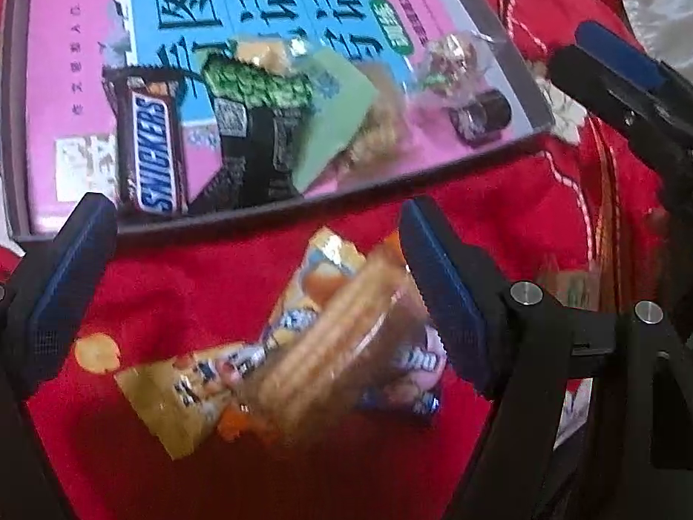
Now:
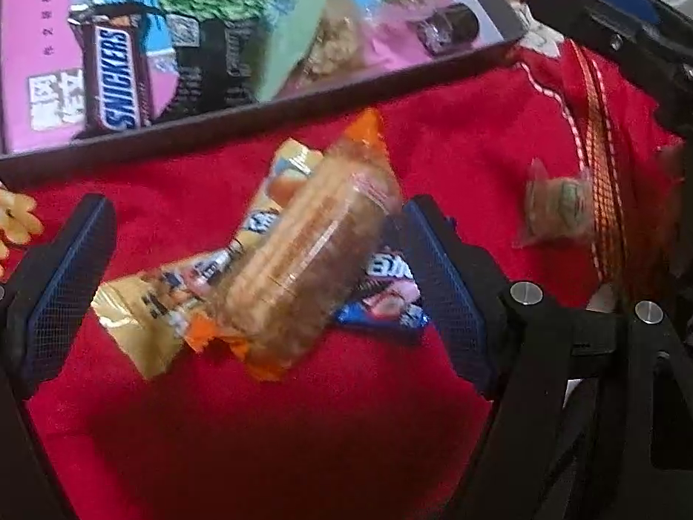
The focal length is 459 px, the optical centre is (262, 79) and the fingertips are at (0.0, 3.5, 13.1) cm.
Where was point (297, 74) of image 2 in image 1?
[337, 163]
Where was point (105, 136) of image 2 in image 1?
[141, 220]
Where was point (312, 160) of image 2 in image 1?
[347, 255]
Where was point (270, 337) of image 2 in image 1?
[301, 433]
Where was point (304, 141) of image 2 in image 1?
[339, 231]
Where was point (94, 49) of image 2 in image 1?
[130, 118]
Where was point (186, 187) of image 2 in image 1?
[220, 273]
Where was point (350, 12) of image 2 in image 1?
[392, 98]
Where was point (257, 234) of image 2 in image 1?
[293, 332]
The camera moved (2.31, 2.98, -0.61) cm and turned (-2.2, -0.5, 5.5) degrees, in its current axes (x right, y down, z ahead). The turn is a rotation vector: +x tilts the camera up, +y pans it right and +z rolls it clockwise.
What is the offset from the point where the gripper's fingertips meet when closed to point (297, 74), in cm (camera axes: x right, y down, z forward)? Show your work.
Match in image 1: (337, 163)
Lens distortion: small
Without the rotation = (337, 163) rotated by (2.2, 0.5, -5.5) degrees = (347, 137)
Shift in y = 137 - 74 = 63 px
Pixels from centre = 137 - 79 = 58 px
Depth = (focal length × move down - pixels from centre × move ahead) / shift = (459 × 2.98 - 58 × (-0.61)) / 63 = (1367.82 - (-35.38)) / 63 = 1403.2 / 63 = 22.3 cm
Right of the camera = (x - centre x) × depth / focal length = (297 - 262) × 22.3 / 459 = 1.7 cm
Down from the camera = (y - centre y) × depth / focal length = (74 - 79) × 22.3 / 459 = -0.2 cm
From the fingertips = (right, down, depth) - fingertips = (1.7, -0.2, 22.3) - (0.0, 3.5, 13.1) = (1.7, -3.7, 9.2) cm
Would the fingertips close on that exact spot? no
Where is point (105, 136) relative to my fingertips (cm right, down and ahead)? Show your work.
Match in image 1: (141, 220)
Lens distortion: too large to triangulate
Estimated depth ≈ 16.8 cm
Right of the camera ≈ -6.0 cm
Down from the camera ≈ 2.2 cm
From the fingertips = (right, down, depth) - fingertips = (-6.0, 2.2, 16.8) - (0.0, 3.5, 13.1) = (-6.0, -1.3, 3.7) cm
Would the fingertips close on that exact spot? no
